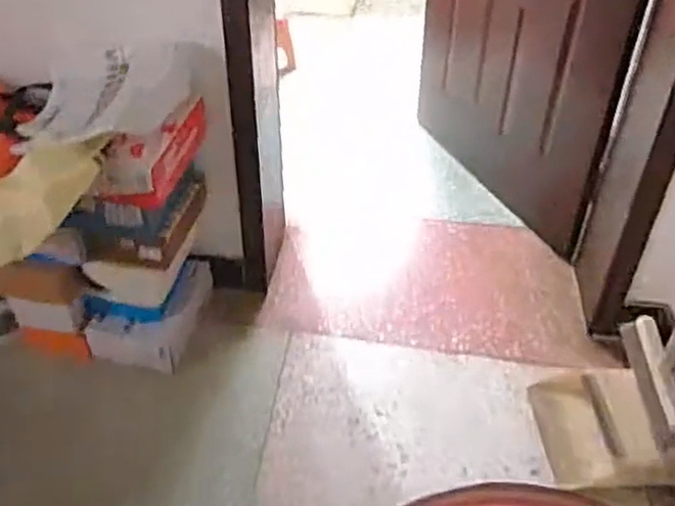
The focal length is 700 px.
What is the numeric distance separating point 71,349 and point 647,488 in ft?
4.41

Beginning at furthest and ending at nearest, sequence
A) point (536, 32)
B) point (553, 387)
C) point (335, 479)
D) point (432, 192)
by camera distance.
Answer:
point (432, 192) → point (536, 32) → point (553, 387) → point (335, 479)

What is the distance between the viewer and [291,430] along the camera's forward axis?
65.44 inches

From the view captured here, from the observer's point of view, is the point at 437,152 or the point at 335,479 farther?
the point at 437,152

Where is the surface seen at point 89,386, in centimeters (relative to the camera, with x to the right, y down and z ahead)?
(-64.5, 34.8, 178.6)

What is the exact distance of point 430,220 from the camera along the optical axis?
2.22 meters

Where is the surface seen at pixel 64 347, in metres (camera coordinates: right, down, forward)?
(-0.698, 0.241, 1.750)

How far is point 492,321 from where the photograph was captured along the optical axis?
1909mm

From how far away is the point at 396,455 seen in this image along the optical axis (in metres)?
1.61

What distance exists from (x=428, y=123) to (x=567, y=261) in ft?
2.60

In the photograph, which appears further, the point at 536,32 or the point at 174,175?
the point at 536,32

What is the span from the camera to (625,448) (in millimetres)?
1555

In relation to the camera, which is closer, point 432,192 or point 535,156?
point 535,156

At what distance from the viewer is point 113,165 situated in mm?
1347

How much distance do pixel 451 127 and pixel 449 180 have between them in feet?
0.63

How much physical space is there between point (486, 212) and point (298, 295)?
0.69m

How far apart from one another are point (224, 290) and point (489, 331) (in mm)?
698

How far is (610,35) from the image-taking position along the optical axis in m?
1.71

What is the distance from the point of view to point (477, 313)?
6.326 ft

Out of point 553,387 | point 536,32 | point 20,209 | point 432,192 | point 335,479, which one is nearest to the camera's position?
point 20,209

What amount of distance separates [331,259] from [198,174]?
0.52 m

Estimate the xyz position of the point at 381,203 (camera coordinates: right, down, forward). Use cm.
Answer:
(14.0, -16.3, 232.7)

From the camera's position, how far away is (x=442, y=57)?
7.742ft
